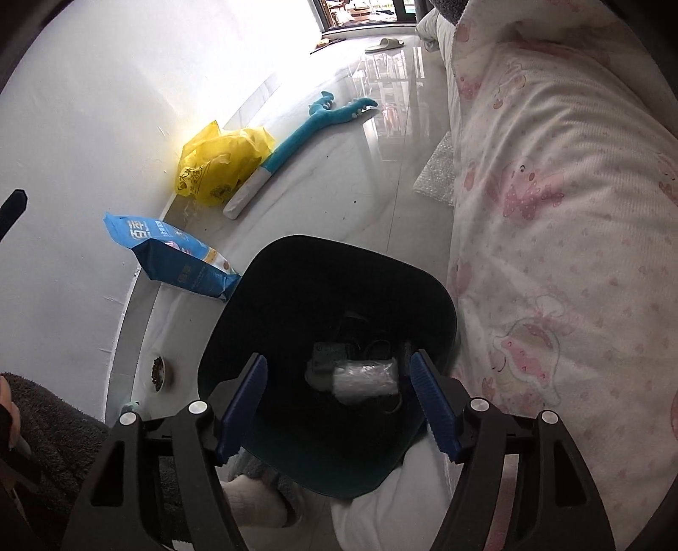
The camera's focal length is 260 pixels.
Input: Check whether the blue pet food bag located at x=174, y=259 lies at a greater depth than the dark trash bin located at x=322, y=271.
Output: Yep
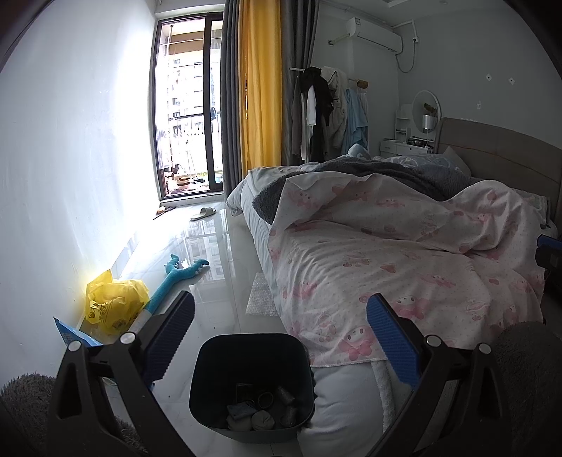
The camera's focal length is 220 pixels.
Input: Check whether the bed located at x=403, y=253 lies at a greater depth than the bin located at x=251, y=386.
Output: Nope
